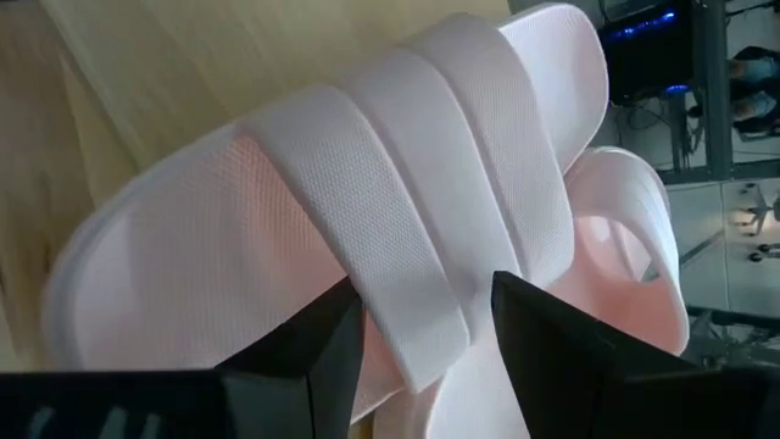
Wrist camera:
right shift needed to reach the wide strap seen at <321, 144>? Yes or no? no
